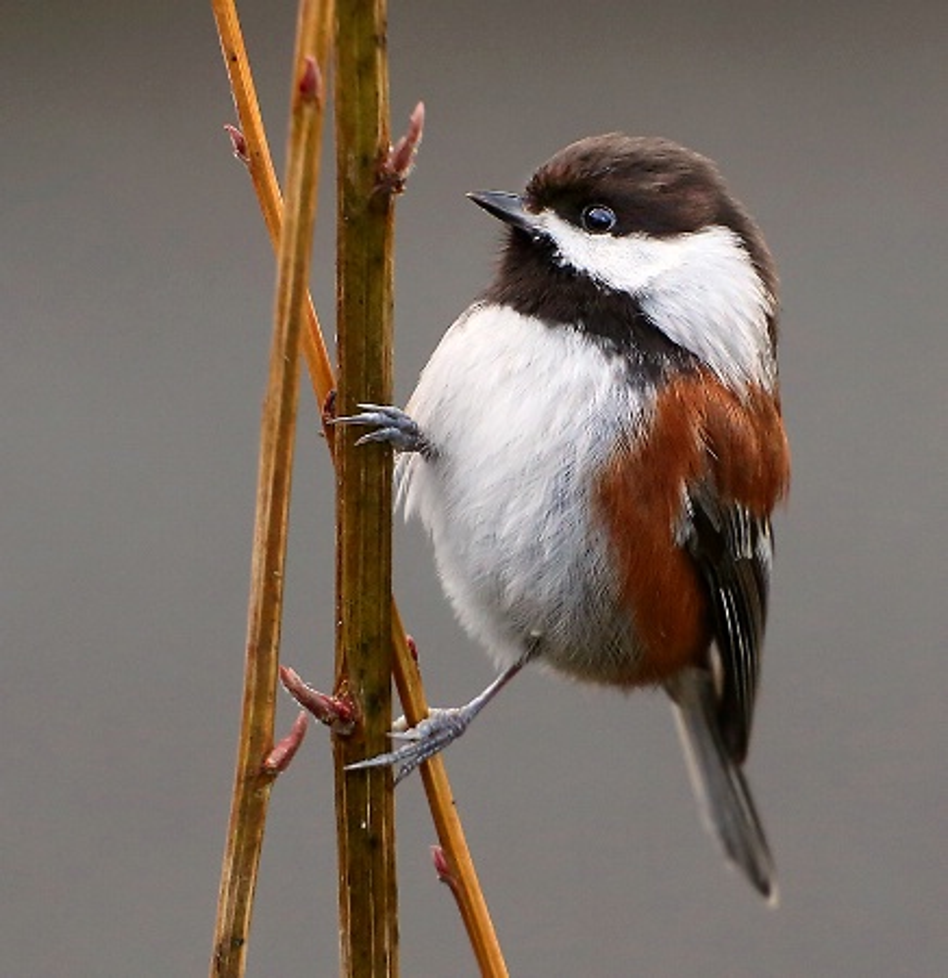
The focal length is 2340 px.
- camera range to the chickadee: 33 centimeters.
